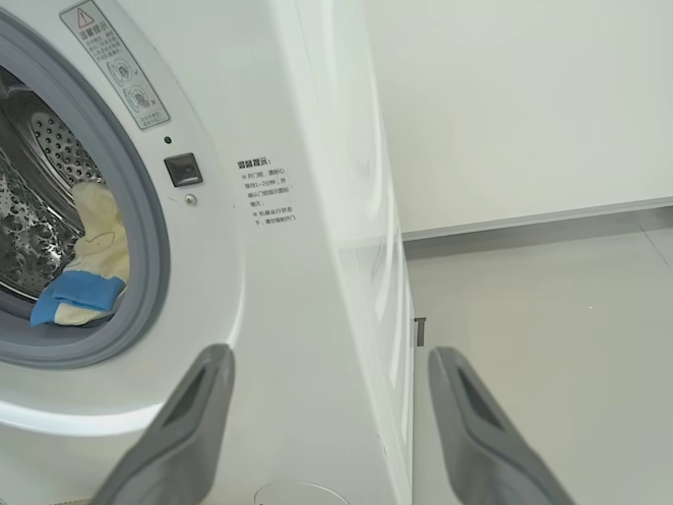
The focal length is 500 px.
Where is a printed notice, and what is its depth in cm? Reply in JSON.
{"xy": [264, 179], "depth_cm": 30.2}
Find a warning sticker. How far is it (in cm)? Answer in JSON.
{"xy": [83, 18], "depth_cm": 27.9}
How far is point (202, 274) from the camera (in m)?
0.375
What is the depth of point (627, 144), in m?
0.804
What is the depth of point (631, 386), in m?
0.646
